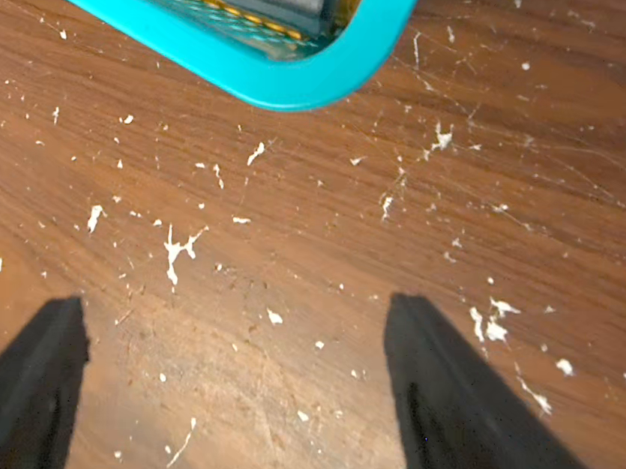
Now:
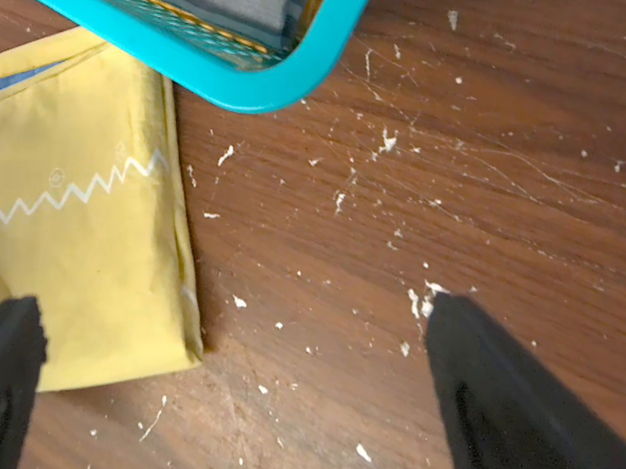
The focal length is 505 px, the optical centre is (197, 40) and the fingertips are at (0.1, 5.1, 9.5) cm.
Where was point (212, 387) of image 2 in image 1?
[246, 411]
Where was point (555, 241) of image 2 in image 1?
out of view
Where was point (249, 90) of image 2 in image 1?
[283, 83]
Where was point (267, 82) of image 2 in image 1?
[304, 75]
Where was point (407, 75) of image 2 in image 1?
[463, 61]
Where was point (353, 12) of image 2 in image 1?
out of view
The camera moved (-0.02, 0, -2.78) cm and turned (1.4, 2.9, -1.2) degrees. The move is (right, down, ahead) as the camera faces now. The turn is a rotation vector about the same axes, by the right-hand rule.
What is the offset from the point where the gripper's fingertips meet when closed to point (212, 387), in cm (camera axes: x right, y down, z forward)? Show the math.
Match in image 1: (246, 411)
Lens distortion: small
With the camera's turn undone = (246, 411) rotated by (-1.4, -2.9, 1.2) degrees = (213, 430)
Disparity in y = 430 - 387 = 43 px
Pixels from centre = 430 - 40 = 390 px
Depth = (focal length * move down - pixels from centre * move ahead) / disparity = (505 * 0 - 390 * (-2.78)) / 43 = (0 - (-1084.2)) / 43 = 1084.2 / 43 = 25.2 cm
Right of the camera ≈ 0.7 cm
Down from the camera ≈ 16.2 cm
Offset = (right, down, depth) - fingertips = (0.7, 16.2, 25.2) - (0.1, 5.1, 9.5) = (0.6, 11.1, 15.7) cm
If I closed now, would that point be between the fingertips? no
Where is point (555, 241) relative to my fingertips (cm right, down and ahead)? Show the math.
Match in image 1: out of view, so can't triangulate
Estimated depth ≈ 21.5 cm
Right of the camera ≈ 15.3 cm
Down from the camera ≈ 8.0 cm
Offset = (right, down, depth) - fingertips = (15.3, 8.0, 21.5) - (0.1, 5.1, 9.5) = (15.2, 2.9, 12.0) cm
If I closed now, would that point be between the fingertips? no
